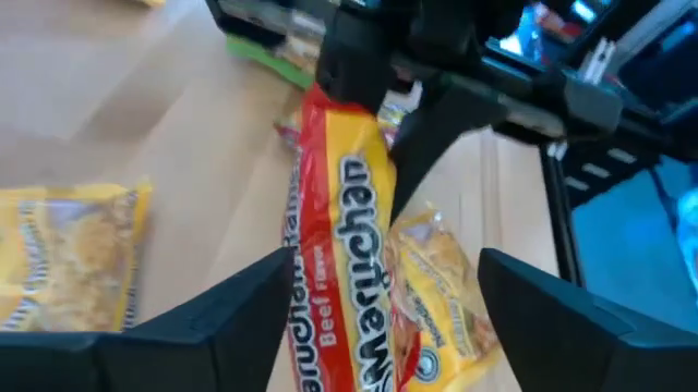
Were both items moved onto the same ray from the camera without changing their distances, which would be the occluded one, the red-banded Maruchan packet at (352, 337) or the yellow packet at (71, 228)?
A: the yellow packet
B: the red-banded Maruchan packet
A
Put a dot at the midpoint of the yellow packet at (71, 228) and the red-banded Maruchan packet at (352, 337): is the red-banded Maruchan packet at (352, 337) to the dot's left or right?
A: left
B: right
B
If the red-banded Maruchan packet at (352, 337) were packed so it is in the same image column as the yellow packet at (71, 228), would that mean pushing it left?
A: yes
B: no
A
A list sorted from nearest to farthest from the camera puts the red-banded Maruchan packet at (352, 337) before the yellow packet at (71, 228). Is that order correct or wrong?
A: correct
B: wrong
A
